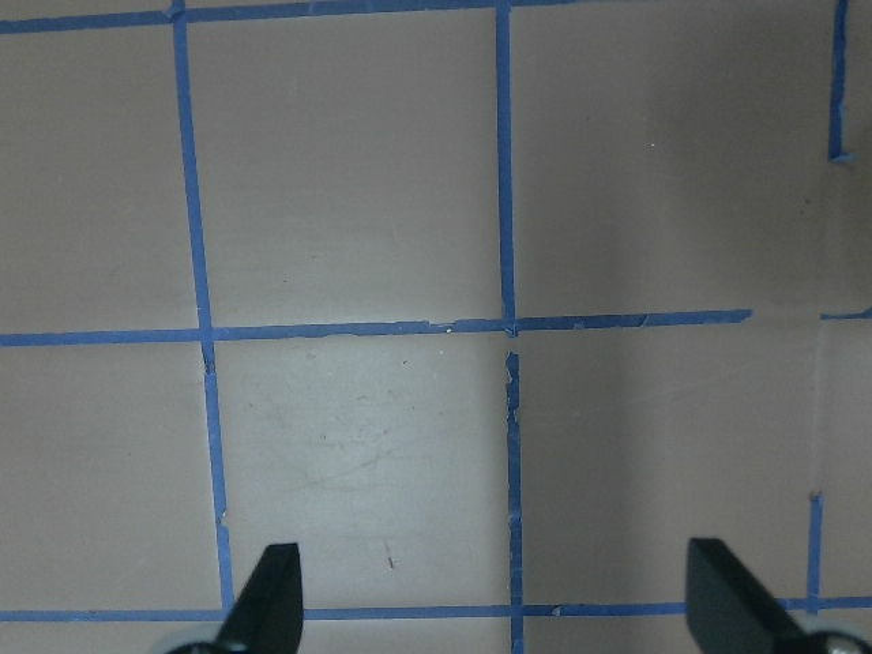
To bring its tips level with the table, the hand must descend 334 mm.
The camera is 485 mm above the table.
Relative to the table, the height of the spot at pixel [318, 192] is 0 mm.
